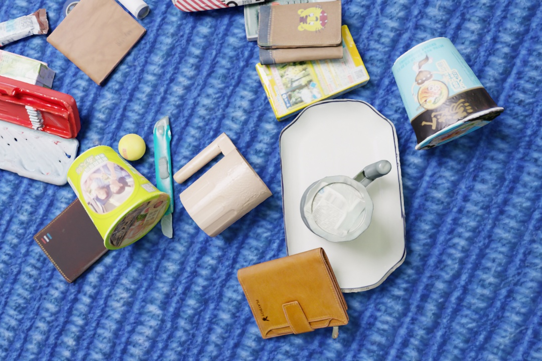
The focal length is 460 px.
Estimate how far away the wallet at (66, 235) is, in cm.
70.7
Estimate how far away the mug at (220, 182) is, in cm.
65.5
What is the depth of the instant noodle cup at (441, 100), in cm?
60.6
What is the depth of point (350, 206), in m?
0.534
